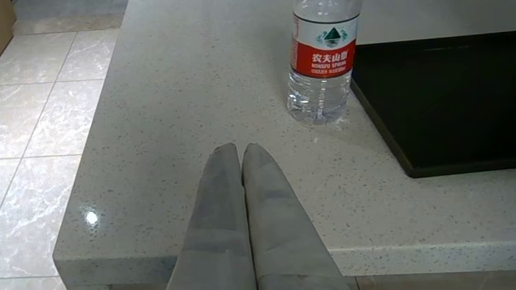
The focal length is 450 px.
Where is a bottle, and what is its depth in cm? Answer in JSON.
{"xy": [327, 4], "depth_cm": 41.3}
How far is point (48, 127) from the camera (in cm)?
216.0
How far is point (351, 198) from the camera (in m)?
0.418
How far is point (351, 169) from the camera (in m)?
0.447
